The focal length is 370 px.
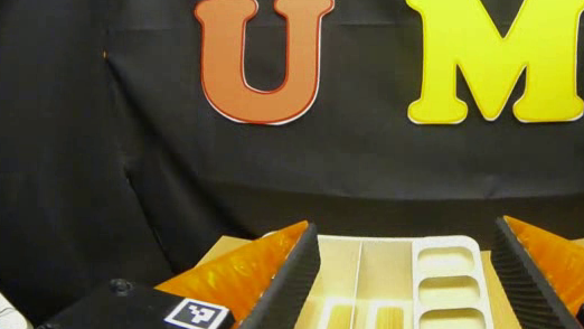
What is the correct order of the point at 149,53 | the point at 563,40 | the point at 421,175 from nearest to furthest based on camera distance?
the point at 563,40 < the point at 421,175 < the point at 149,53

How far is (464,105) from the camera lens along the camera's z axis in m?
0.562

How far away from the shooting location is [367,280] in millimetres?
572

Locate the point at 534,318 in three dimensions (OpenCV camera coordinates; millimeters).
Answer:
(67, 62, 85)

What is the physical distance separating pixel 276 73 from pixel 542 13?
512 mm

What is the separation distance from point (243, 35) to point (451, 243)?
564 mm

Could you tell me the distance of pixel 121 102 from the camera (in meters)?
0.827

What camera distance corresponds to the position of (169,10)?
0.713 meters

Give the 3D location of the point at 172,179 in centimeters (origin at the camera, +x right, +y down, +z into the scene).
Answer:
(-30.7, 5.8, 88.2)

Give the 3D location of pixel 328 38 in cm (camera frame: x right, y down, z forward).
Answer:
(5.9, -25.5, 60.2)

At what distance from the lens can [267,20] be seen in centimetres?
63.8

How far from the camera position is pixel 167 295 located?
98 millimetres

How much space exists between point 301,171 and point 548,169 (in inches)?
19.03

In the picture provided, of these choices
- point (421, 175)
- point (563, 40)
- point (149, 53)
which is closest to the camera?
point (563, 40)

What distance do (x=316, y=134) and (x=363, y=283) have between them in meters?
0.321

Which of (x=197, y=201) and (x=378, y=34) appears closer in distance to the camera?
(x=378, y=34)

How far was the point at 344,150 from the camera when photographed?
2.196 feet

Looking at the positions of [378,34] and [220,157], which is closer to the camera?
[378,34]

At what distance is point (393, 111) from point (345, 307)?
1.389 feet

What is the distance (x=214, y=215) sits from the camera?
2.908ft

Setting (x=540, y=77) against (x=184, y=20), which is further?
(x=184, y=20)

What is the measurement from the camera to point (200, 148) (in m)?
0.792

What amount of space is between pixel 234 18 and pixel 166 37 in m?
0.190
